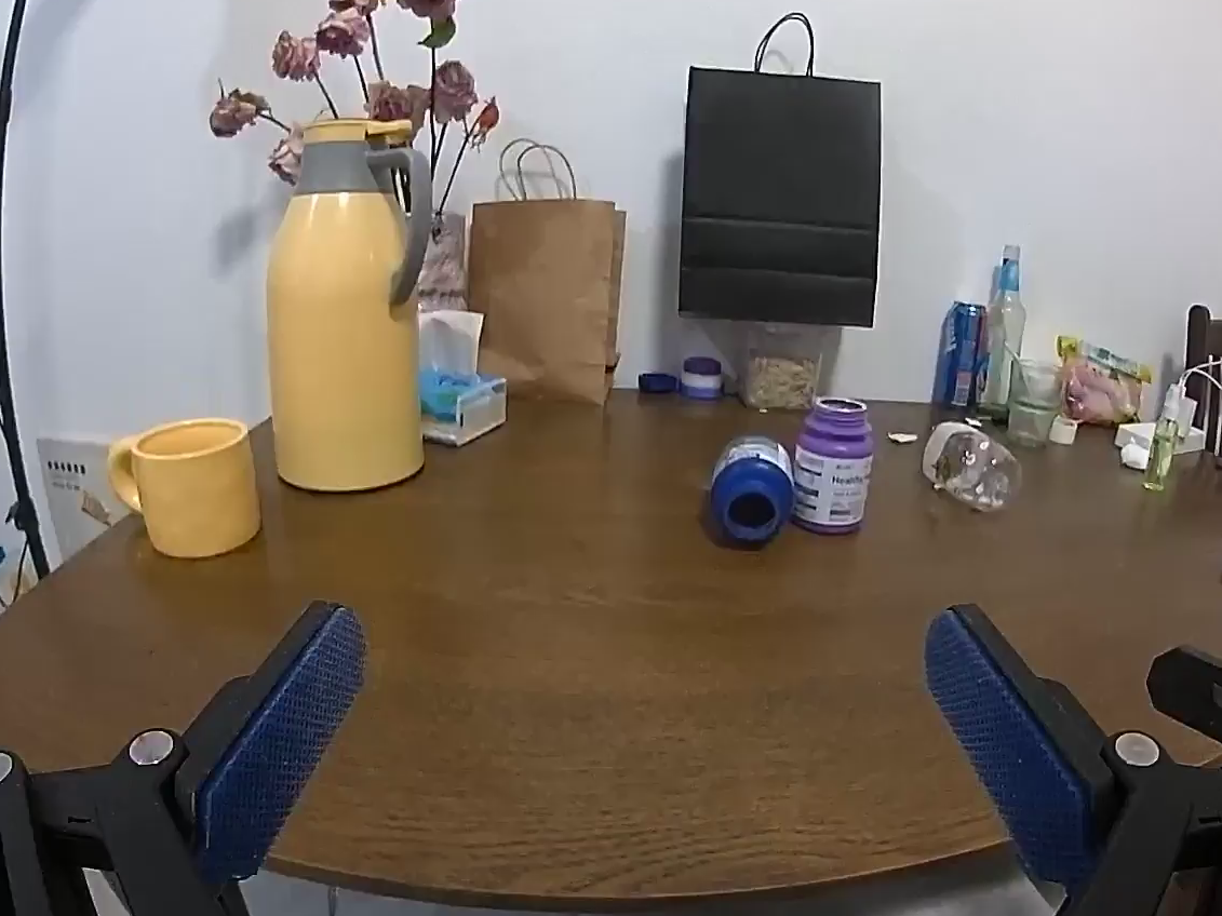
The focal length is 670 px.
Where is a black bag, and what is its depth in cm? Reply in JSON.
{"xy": [782, 157], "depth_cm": 77.3}
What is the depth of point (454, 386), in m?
0.667
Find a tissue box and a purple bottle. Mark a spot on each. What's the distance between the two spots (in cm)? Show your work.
Tissue box: at (458, 405), depth ~ 64.6 cm
Purple bottle: at (836, 444), depth ~ 49.6 cm
Offset across the image ~ 33.2 cm
Depth offset = 64.6 - 49.6 = 15.0 cm
Distance = sqrt(offset across the image**2 + depth offset**2) = sqrt(33.2**2 + 15.0**2) = 36.4 cm
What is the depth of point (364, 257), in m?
0.484
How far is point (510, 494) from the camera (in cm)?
55.2
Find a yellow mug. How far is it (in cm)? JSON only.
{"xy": [188, 479], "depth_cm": 36.9}
